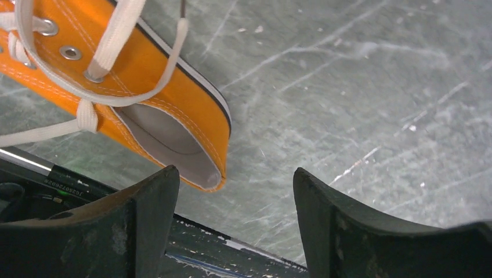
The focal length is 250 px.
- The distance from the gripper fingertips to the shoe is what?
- 101 millimetres
